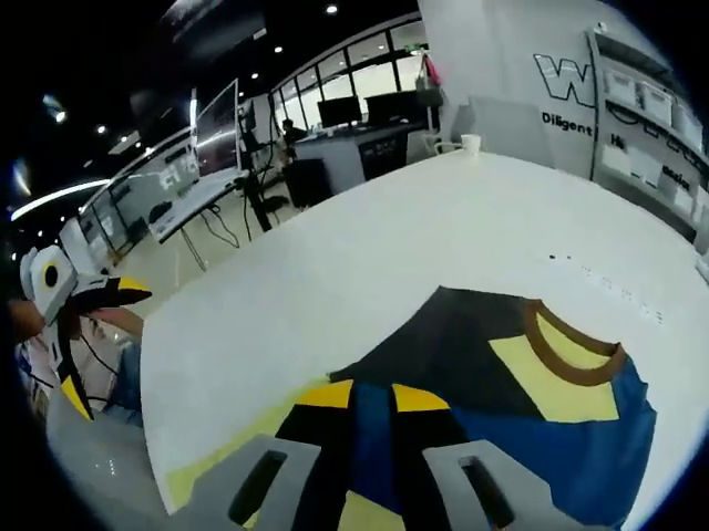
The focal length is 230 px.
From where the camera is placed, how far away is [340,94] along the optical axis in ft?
11.392

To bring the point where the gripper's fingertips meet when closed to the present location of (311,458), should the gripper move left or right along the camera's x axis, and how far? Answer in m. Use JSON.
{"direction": "left", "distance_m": 0.027}

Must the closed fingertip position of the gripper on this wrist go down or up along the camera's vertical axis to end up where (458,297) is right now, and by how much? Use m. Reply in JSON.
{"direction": "up", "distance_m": 0.033}

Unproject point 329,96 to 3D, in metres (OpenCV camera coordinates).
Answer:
(-0.764, -3.638, 3.668)

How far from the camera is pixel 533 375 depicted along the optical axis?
0.155 m

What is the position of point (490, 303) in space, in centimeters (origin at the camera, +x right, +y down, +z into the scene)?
(13.1, 2.9, 22.5)

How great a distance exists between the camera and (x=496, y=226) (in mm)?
340

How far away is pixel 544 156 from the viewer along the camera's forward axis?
30.67 inches

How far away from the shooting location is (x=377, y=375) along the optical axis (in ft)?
0.607

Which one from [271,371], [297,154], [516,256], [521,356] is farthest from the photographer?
[297,154]

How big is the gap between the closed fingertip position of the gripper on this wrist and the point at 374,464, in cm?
8.4

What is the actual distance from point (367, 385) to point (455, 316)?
0.360 ft

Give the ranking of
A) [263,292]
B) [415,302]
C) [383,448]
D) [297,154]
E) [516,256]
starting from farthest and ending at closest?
[297,154] → [263,292] → [516,256] → [415,302] → [383,448]

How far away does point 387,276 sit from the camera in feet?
0.968

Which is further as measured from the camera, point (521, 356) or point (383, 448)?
point (521, 356)

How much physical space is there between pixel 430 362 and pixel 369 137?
81.44 inches

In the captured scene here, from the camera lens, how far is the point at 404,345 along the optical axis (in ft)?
0.670

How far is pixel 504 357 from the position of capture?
0.177m

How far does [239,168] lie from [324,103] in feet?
7.828

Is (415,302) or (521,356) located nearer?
(521,356)

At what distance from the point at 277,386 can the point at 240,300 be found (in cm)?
16.6

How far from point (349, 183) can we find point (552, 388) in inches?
88.65

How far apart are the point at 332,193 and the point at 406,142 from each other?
0.943 meters

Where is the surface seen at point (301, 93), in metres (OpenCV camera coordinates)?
(-1.524, -4.267, 4.063)

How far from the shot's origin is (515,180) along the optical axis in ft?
1.603

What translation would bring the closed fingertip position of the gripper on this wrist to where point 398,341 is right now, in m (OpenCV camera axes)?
(0.017, 0.004, 0.081)

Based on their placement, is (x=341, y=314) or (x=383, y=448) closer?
(x=383, y=448)
